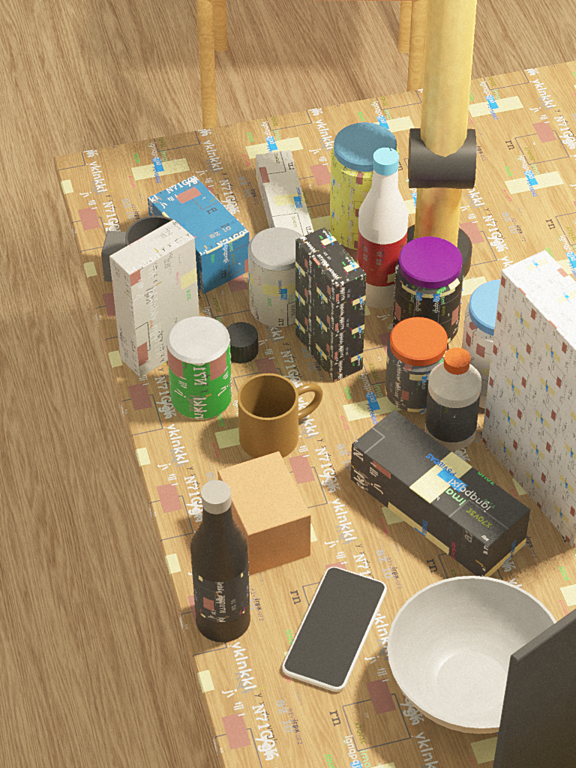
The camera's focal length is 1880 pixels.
- the box @ 268,511 depth (centimeters): 206
- the can @ 273,277 depth (centimeters): 227
- point 516,493 camera depth (centimeters): 217
